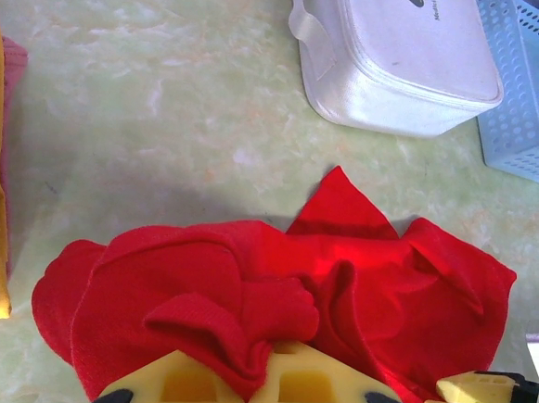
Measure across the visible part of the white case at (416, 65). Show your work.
True size ≈ 23.2 cm
Edges: (301, 65), (494, 65)
Size in the image = 494 - 301 = 193 px
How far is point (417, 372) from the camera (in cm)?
34.2
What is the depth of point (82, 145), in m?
0.304
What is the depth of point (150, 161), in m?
0.324
